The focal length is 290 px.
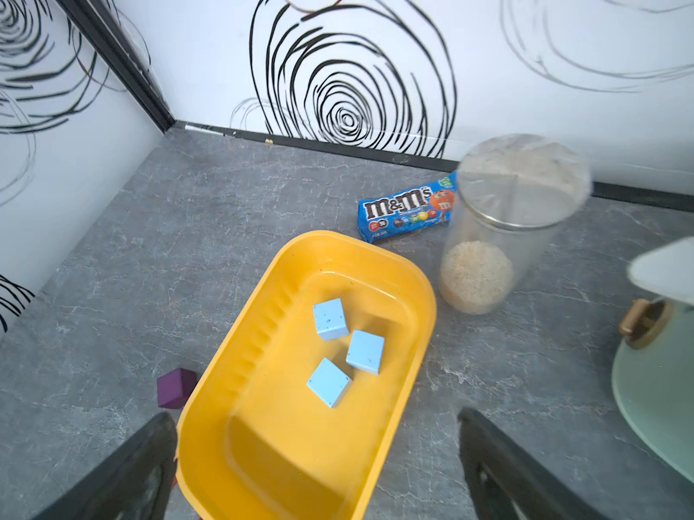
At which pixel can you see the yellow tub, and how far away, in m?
(422, 342), 0.238 m

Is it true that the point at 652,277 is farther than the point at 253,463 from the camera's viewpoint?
No

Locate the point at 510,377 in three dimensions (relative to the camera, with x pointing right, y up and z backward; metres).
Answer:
(0.144, -0.098, -0.279)

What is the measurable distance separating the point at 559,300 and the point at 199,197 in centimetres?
48.8

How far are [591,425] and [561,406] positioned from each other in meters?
0.021

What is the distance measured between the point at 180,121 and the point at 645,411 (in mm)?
781

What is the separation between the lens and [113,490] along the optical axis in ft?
0.199

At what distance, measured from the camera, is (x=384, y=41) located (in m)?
0.344

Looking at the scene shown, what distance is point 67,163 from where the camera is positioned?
46.8 cm

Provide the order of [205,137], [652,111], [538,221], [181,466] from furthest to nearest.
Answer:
[205,137] → [652,111] → [181,466] → [538,221]

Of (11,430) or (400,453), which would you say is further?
(11,430)

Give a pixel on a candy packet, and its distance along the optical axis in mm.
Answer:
(404,213), 360 mm

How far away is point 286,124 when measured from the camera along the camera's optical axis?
498 mm

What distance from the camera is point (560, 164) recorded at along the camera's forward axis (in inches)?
7.31

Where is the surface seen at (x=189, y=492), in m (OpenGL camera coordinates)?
(-0.121, -0.166, -0.211)

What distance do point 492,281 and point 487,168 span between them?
0.304 feet

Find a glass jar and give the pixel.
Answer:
(508, 225)

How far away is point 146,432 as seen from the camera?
0.076 meters

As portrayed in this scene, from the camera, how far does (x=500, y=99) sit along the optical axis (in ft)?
1.140

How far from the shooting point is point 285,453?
0.891 ft
